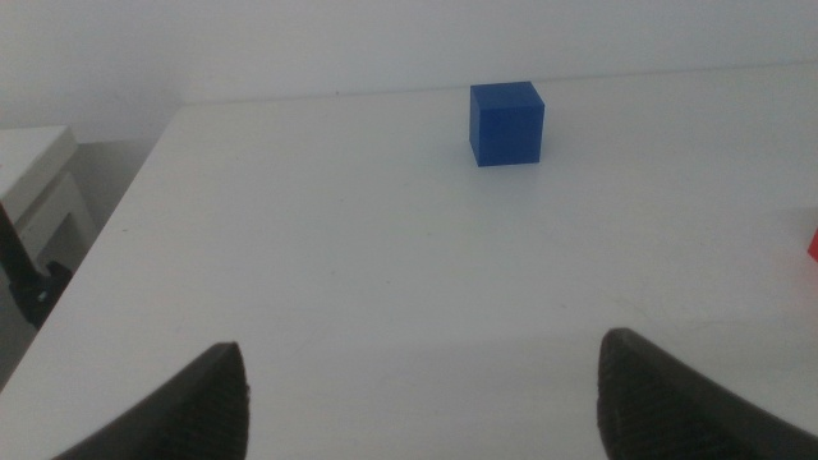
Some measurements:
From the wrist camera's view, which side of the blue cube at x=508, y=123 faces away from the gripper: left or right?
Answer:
right
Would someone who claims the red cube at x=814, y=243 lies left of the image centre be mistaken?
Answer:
yes
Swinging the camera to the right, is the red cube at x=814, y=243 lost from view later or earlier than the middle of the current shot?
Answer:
later
